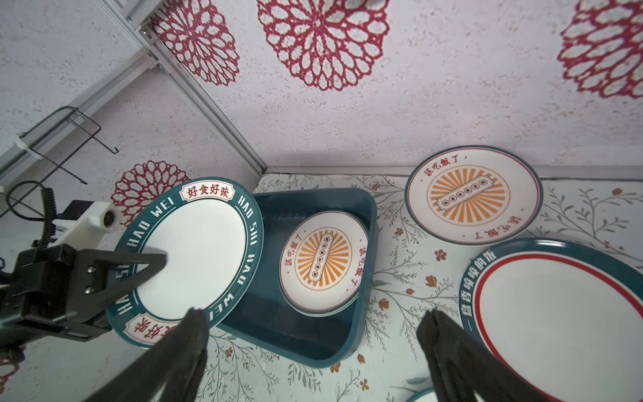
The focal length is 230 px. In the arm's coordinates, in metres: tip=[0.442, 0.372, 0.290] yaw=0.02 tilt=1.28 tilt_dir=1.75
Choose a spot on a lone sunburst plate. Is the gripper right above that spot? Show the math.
Lone sunburst plate: at (473, 194)
Where the gripper would land: (424, 389)
Offset right in the picture ≈ 0.147 m
Offset up in the picture ≈ 0.217 m
Picture right, in the arm's axes = (cos(yaw), sin(yaw)) = (cos(0.02), sin(0.02)) = (1.000, 0.020)
Picture up, in the arm's axes = (-sin(yaw), cos(yaw)) = (-0.020, 1.000)
Move = offset right × picture right + offset up × picture up = 0.147 × (1.000, 0.020) + 0.217 × (-0.020, 1.000) = (0.143, 0.220) m
New position = tip + move = (0.442, 0.372) + (0.143, 0.220) = (0.585, 0.592) m
Distance to move = √(0.143² + 0.220²) = 0.262 m
Lined up (within 0.02 m)? 0.262 ≥ 0.02, so no
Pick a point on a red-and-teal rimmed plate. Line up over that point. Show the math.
Red-and-teal rimmed plate: at (557, 313)
Where the gripper would land: (424, 389)
Offset right in the picture ≈ 0.156 m
Offset up in the picture ≈ 0.052 m
Picture right, in the arm's axes = (cos(yaw), sin(yaw)) = (cos(0.02), sin(0.02)) = (1.000, 0.020)
Picture up, in the arm's axes = (-sin(yaw), cos(yaw)) = (-0.020, 1.000)
Move = offset right × picture right + offset up × picture up = 0.156 × (1.000, 0.020) + 0.052 × (-0.020, 1.000) = (0.155, 0.055) m
New position = tip + move = (0.442, 0.372) + (0.155, 0.055) = (0.597, 0.427) m
Distance to move = √(0.155² + 0.055²) = 0.164 m
Lined up before the move (within 0.02 m)? 0.164 ≥ 0.02, so no
